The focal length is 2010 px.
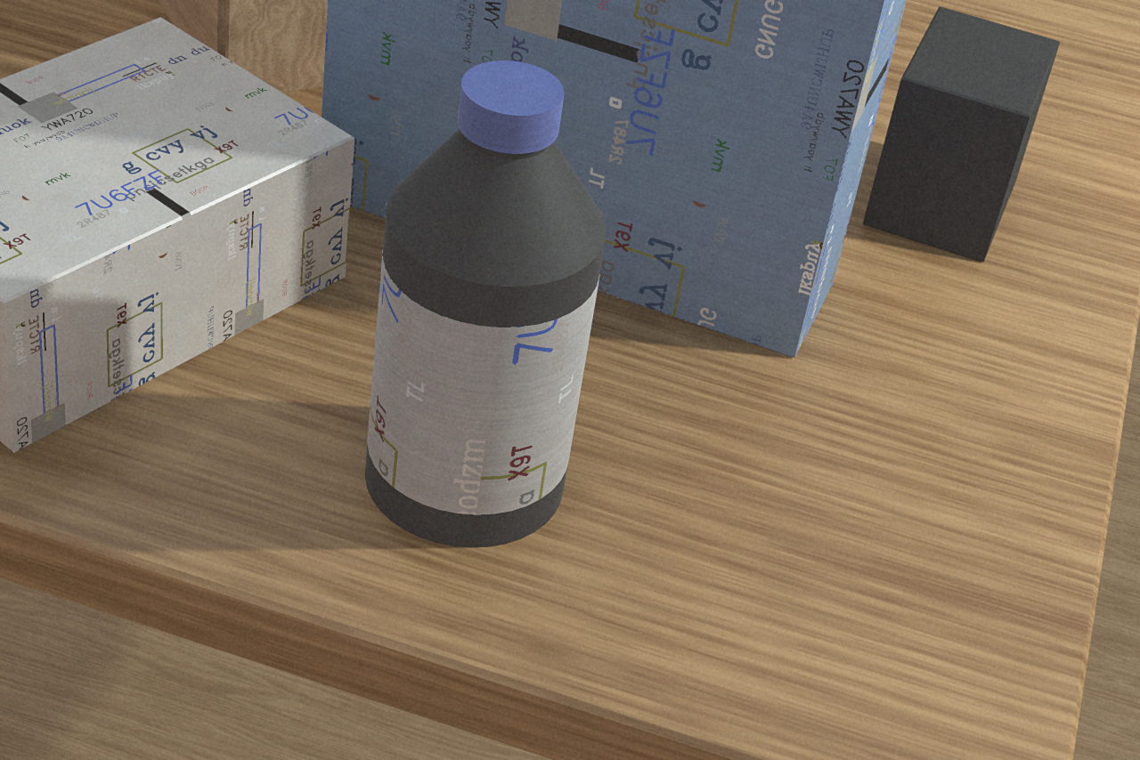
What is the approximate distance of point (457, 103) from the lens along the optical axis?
74.6 centimetres

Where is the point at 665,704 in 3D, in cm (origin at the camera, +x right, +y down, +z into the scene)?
(2.9, 9.9, 61.4)

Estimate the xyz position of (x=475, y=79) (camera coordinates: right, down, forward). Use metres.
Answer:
(-0.028, -0.087, 0.585)

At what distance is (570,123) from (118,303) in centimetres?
17.7

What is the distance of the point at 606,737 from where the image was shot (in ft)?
2.014

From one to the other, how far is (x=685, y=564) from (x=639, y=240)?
5.65 inches

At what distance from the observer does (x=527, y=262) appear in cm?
58.9

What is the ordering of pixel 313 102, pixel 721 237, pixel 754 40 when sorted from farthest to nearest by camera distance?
pixel 313 102, pixel 721 237, pixel 754 40

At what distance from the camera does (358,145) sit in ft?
2.541

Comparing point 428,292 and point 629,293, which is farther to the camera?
point 629,293

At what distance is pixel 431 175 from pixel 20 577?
194 mm

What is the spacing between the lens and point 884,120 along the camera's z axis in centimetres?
89.6

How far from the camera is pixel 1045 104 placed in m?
0.925

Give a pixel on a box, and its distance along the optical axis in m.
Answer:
(959, 133), 0.789 m

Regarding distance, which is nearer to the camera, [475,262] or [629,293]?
[475,262]

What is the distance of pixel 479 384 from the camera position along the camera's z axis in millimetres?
611

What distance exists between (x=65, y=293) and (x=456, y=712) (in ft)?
0.599

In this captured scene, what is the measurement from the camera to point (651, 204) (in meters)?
0.739
